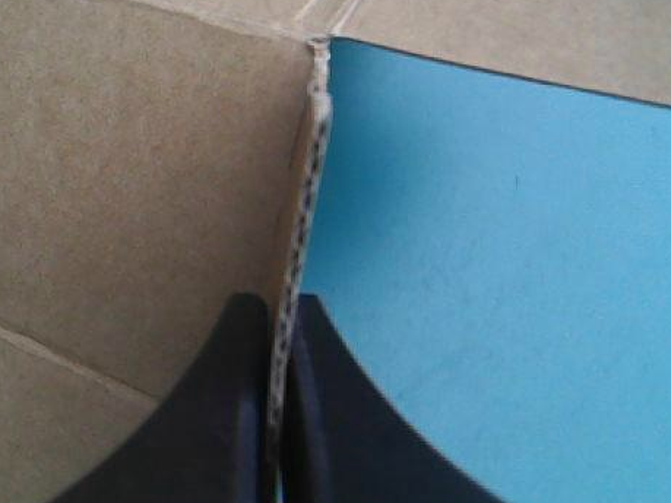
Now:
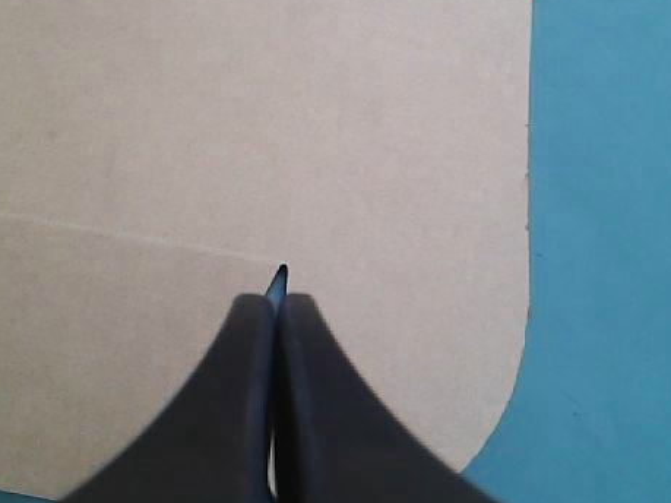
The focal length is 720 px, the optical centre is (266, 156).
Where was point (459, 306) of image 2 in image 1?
out of view
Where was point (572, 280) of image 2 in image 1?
out of view
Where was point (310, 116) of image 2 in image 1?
out of view
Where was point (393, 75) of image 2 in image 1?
out of view
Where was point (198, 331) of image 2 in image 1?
out of view
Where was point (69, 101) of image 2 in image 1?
out of view
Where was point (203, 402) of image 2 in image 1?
on the gripper
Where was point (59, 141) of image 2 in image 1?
out of view
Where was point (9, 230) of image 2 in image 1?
out of view
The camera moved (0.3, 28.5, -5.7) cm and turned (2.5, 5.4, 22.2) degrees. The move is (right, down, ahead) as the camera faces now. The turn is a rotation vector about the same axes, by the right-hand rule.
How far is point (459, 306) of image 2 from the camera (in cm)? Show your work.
Match in image 1: out of view, so can't triangulate
Estimated depth ≈ 29.8 cm
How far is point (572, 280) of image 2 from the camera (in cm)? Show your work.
Match in image 1: out of view, so can't triangulate
Estimated depth ≈ 30.6 cm
